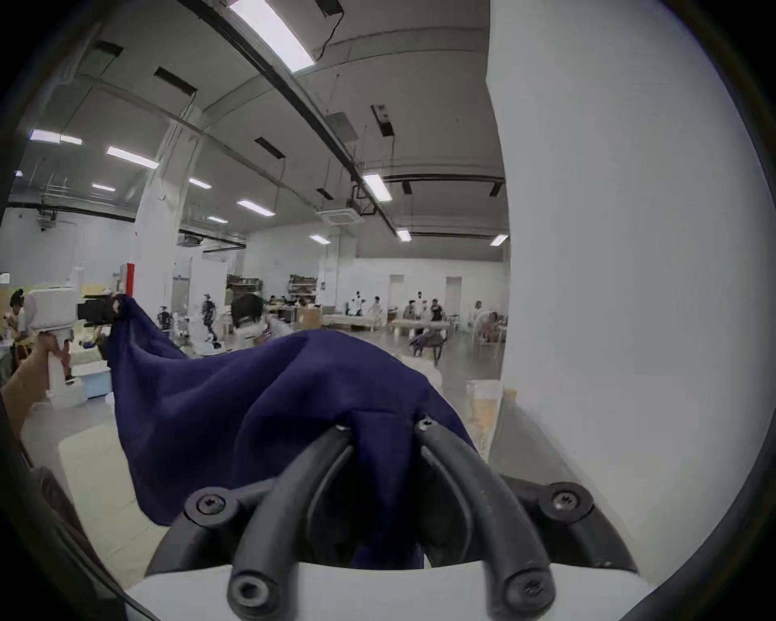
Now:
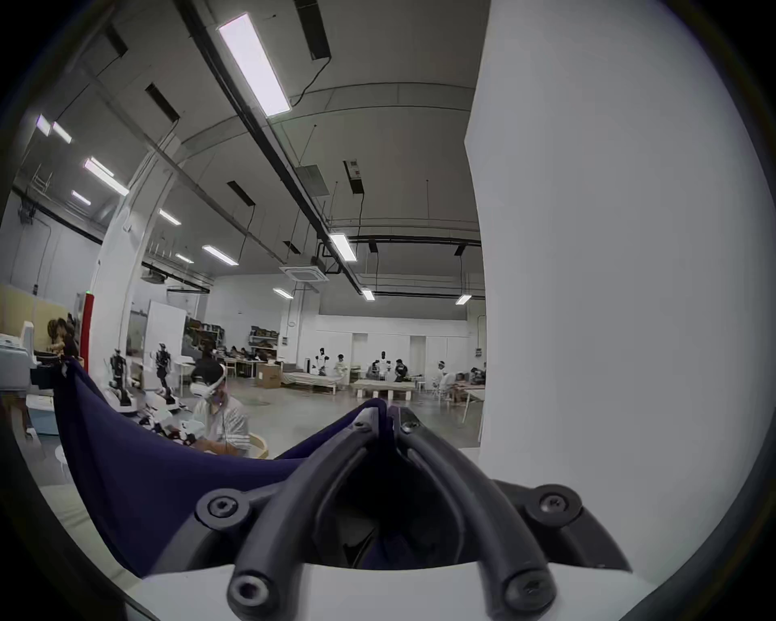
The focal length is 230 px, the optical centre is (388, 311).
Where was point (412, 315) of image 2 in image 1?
[448, 256]
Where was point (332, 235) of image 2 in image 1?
[366, 177]
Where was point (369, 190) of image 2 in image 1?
[399, 133]
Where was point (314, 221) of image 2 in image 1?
[348, 164]
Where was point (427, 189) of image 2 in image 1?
[458, 129]
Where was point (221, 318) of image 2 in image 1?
[259, 271]
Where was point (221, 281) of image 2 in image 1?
[257, 236]
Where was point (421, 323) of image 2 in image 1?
[457, 264]
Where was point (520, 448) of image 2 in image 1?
[537, 338]
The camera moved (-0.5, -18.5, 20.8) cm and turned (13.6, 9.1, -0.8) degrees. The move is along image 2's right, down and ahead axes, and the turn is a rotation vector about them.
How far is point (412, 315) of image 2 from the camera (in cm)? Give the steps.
Match in image 1: (448, 256)
Lens distortion: small
Without the rotation = (448, 256) rotated by (-13.6, -9.1, 0.8) degrees = (409, 313)
Disparity in x = 409 - 412 = -3 px, too small to triangulate
Depth ≈ 946.4 cm
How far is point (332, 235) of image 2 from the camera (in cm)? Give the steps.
Match in image 1: (366, 177)
Lens distortion: too large to triangulate
Depth ≈ 391.7 cm
